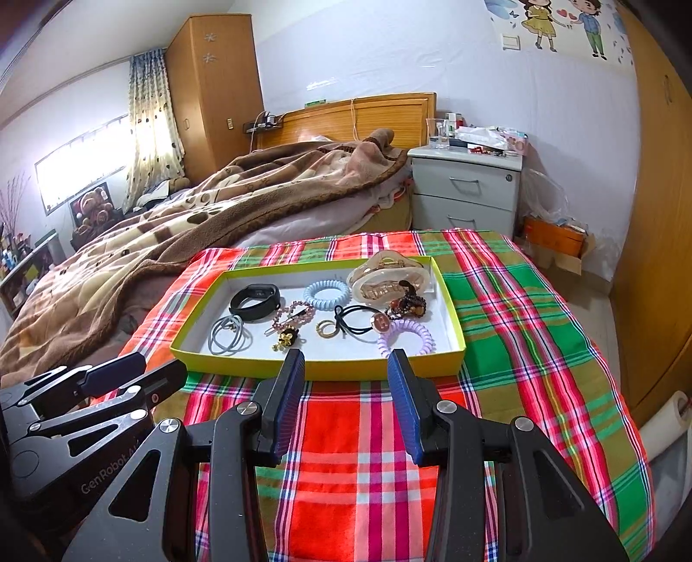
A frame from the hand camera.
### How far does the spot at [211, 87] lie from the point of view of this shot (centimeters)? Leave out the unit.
135.4

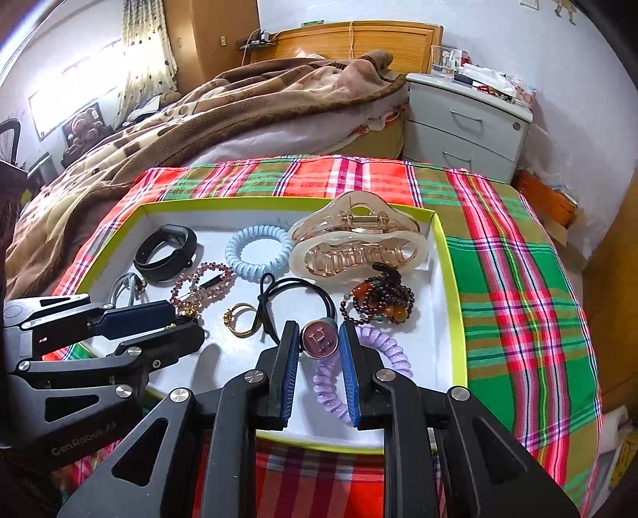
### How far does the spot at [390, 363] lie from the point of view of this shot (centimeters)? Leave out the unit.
12.4

